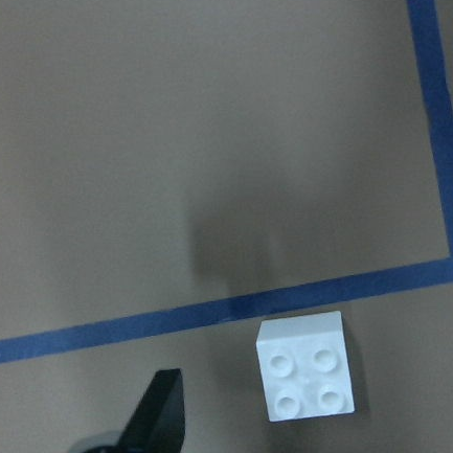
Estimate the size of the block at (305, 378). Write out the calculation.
Physical span ≈ 3.5 cm
Edges: (297, 317), (310, 417)
Span in the image = √((310 − 297)² + (417 − 317)²) = 101 px
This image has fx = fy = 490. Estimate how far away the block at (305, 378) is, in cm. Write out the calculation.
Depth = focal length × physical span / span in the image = 490 × 3.5 / 101 = 17.0 cm
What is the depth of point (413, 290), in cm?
18.7
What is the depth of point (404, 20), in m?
0.17
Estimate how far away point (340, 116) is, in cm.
18.0
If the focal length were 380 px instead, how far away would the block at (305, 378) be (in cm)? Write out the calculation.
Depth = focal length × physical span / span in the image = 380 × 3.5 / 101 = 13.2 cm
